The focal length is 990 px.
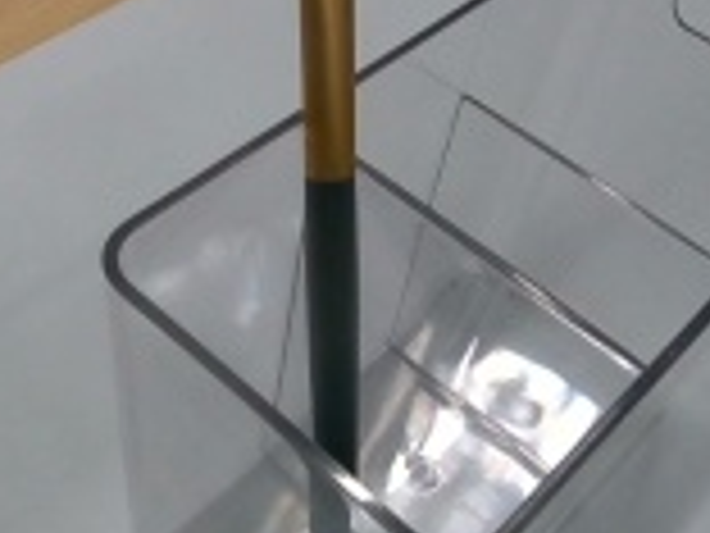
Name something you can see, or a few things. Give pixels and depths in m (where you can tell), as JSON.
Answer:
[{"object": "brush", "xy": [329, 202], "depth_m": 0.142}, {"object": "clear organiser", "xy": [484, 343]}]

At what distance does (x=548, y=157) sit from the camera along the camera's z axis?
179 mm

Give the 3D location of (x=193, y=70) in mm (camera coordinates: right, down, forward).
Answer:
(-50, -59, 303)

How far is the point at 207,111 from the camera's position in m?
0.293

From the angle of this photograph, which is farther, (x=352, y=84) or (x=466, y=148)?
(x=466, y=148)

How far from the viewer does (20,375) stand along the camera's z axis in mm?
225

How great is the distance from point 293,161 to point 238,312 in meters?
0.026

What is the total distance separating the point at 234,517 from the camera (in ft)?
0.438

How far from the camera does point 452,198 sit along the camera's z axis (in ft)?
0.649

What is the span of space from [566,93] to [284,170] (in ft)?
0.291

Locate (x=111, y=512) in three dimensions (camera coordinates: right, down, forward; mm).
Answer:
(-53, 53, 206)

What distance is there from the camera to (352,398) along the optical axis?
153 millimetres

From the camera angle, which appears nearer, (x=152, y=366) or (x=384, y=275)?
(x=152, y=366)

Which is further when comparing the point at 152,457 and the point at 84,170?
the point at 84,170

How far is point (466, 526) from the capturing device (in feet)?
0.703

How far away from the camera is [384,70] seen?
0.507 ft

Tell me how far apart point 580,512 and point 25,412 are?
0.128 meters

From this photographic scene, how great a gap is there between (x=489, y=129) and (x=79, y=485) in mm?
114
